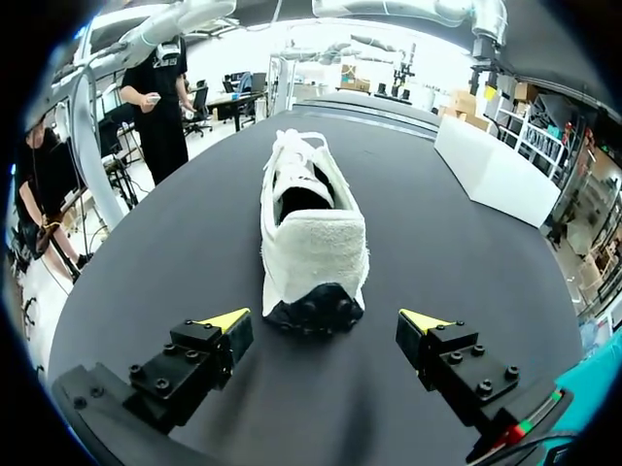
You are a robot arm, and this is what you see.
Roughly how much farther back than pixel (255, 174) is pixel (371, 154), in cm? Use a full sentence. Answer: Taking pixel (255, 174) as the reference, pixel (371, 154) is farther away by 11.3 centimeters.
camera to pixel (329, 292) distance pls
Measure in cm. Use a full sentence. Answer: The camera sees pixel (329, 292) at a depth of 11.5 centimeters.
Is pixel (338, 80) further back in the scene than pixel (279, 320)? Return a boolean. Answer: True
